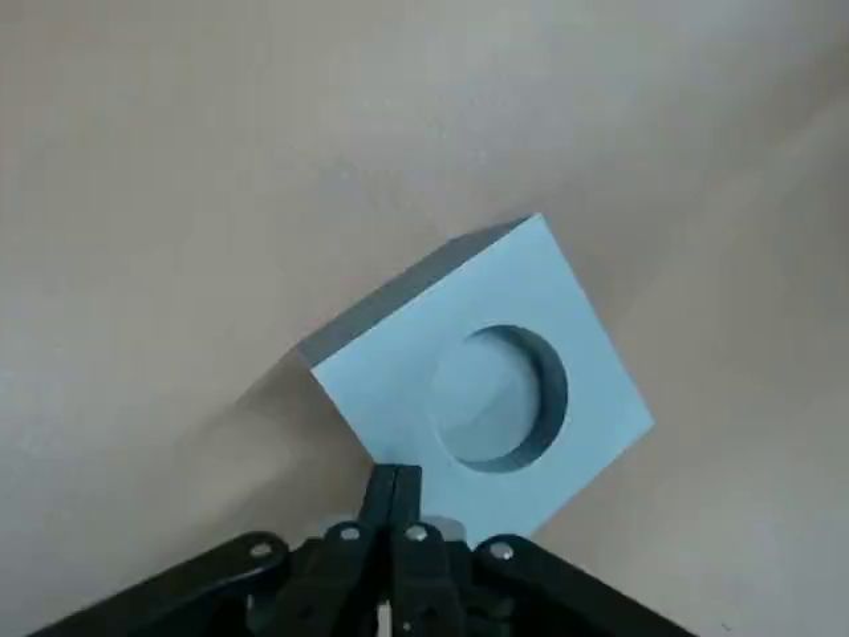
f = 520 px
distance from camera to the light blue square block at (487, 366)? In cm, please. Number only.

18.4

